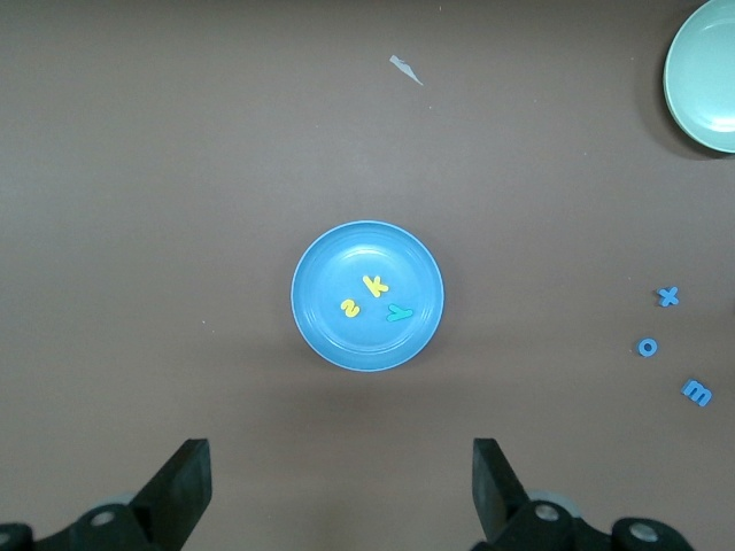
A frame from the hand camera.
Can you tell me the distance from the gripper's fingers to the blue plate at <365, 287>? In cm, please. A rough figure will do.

43 centimeters.

